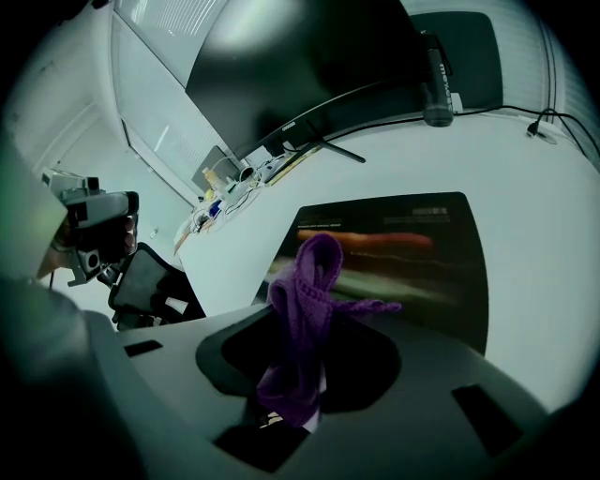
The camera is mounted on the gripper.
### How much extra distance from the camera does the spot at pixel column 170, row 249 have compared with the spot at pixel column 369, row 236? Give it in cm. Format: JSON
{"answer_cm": 203.1}

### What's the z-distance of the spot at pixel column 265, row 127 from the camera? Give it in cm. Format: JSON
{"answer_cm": 33.2}

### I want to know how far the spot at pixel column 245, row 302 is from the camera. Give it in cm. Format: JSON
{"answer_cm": 19.4}

